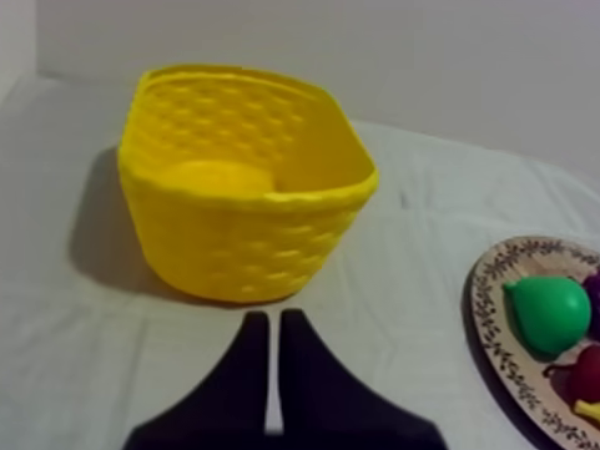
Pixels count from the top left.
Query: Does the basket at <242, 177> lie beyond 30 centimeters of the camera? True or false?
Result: true
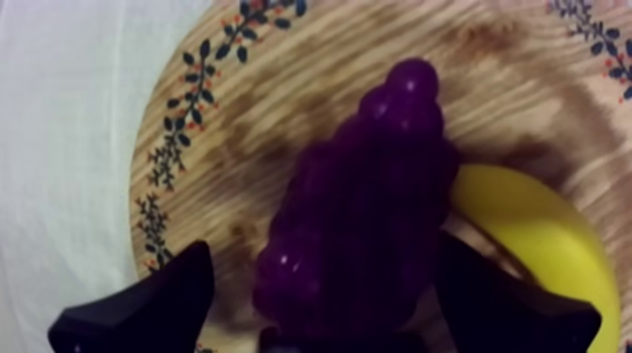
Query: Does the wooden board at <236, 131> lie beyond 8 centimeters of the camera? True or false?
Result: true
